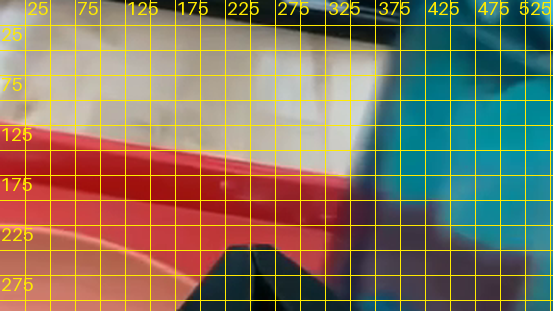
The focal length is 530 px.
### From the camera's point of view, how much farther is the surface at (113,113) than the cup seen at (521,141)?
19.3 cm

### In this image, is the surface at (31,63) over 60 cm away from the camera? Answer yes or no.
no

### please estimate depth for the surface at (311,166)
30.8 cm

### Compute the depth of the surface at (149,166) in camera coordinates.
25.1 cm

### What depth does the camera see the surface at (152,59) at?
35.6 cm

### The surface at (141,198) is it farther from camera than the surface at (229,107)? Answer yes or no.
no

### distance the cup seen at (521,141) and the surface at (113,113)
24.2 cm

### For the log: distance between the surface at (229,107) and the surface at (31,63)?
13.2 cm

